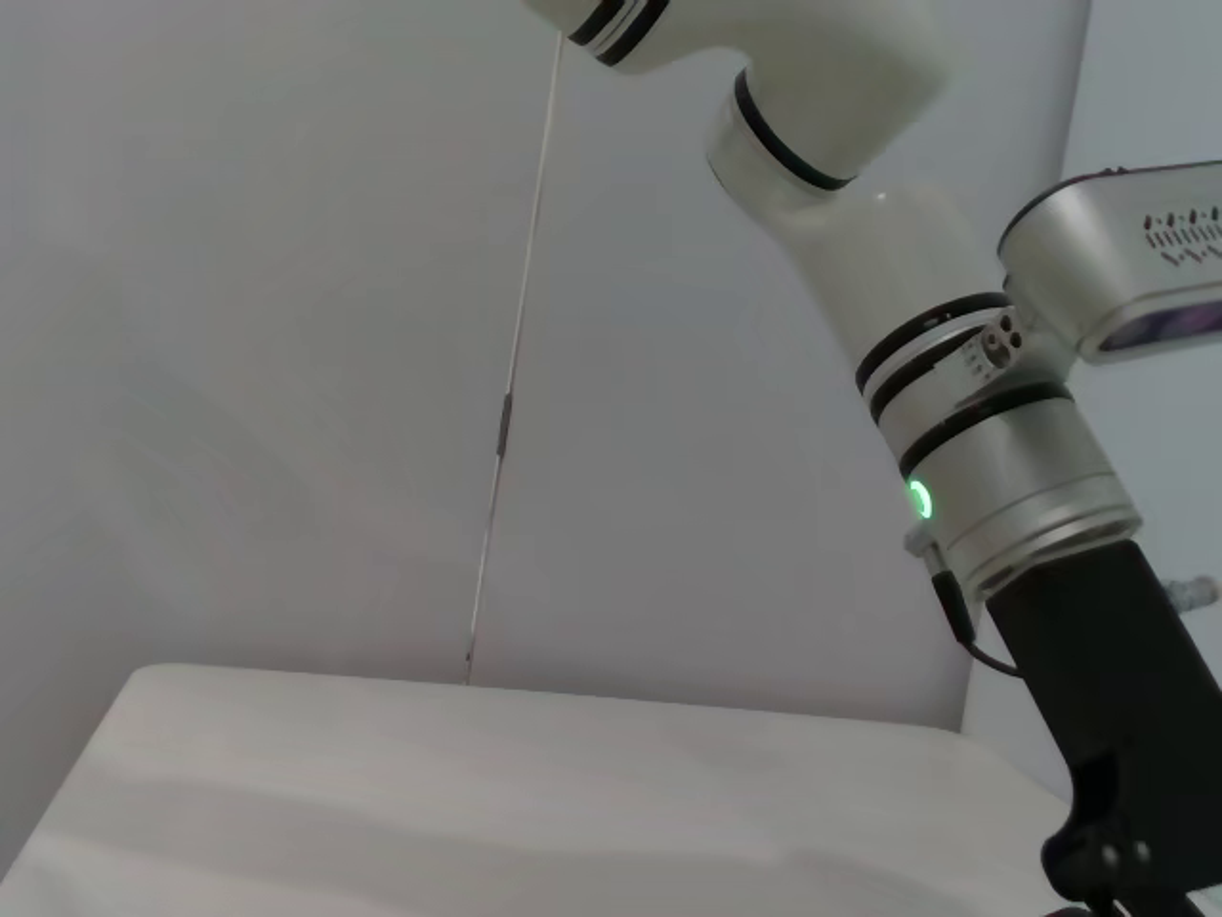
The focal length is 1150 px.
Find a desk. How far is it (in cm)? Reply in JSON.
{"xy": [480, 803], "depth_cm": 60.0}
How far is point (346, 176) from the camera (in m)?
0.69
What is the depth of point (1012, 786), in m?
0.75
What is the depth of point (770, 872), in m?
0.58
